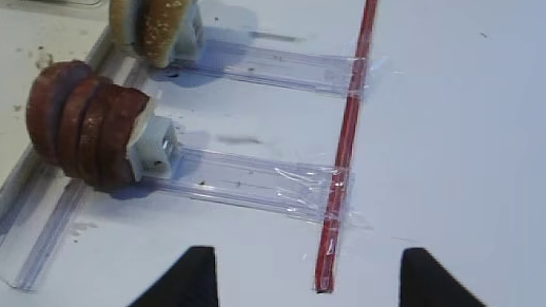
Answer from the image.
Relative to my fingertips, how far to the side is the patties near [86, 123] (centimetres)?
12.5 centimetres to the left

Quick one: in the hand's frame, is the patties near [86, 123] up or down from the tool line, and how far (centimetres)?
2.3 centimetres down

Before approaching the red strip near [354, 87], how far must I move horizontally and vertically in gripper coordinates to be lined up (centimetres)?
3.7 centimetres to the right, 3.1 centimetres down

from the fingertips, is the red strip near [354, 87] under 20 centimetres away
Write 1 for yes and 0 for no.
0

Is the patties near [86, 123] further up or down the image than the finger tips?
up

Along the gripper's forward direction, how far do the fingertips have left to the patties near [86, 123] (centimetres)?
17.8 centimetres

